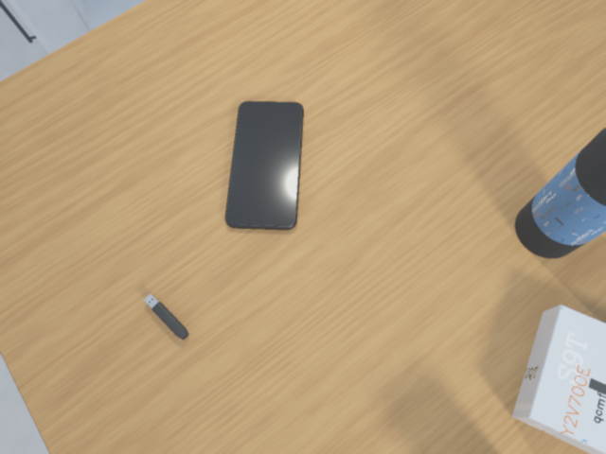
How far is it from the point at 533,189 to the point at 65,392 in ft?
1.588

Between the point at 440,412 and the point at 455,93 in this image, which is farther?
the point at 455,93

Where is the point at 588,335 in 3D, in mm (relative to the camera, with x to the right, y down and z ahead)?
(234, 89, 375)

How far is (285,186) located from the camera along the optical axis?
18.28 inches

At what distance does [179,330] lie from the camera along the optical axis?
16.27 inches

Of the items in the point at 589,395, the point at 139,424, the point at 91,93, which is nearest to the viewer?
the point at 589,395

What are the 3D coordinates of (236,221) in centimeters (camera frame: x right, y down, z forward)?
(-6.6, -0.5, 45.2)

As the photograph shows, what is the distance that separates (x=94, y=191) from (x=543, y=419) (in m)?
0.463

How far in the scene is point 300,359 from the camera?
1.345 ft

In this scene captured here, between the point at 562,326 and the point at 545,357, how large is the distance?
0.101ft

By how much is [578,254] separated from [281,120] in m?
0.323

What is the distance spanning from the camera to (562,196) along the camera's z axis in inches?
14.15

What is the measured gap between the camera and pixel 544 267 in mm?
432

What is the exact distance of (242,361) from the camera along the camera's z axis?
0.411 meters

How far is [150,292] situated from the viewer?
438 mm

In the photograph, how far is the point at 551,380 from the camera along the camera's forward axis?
36.3 centimetres

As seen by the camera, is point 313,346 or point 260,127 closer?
point 313,346
